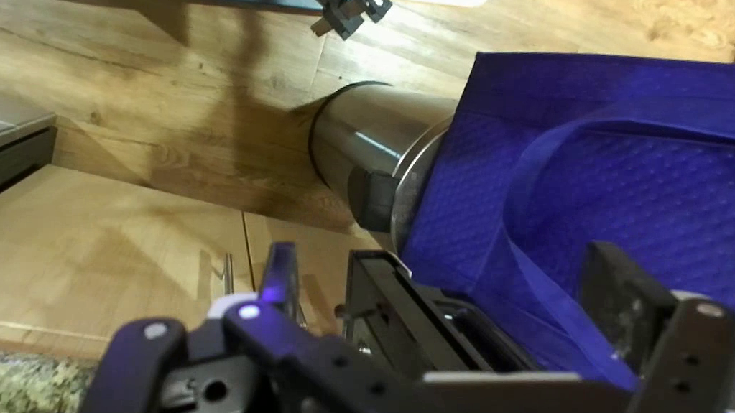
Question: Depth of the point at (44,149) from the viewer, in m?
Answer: From where the picture was taken, the point at (44,149) is about 1.04 metres away.

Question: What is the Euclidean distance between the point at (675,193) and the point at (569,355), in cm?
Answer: Measured in 3D, the distance from the point at (675,193) to the point at (569,355) is 16 centimetres.

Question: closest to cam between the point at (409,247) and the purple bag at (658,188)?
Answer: Comparing the point at (409,247) with the purple bag at (658,188), the nearer to the camera is the purple bag at (658,188).

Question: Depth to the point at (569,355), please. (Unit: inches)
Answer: The estimated depth of the point at (569,355) from the camera is 18 inches.

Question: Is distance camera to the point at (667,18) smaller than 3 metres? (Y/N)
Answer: Y.

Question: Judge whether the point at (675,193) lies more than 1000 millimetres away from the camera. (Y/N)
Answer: N.

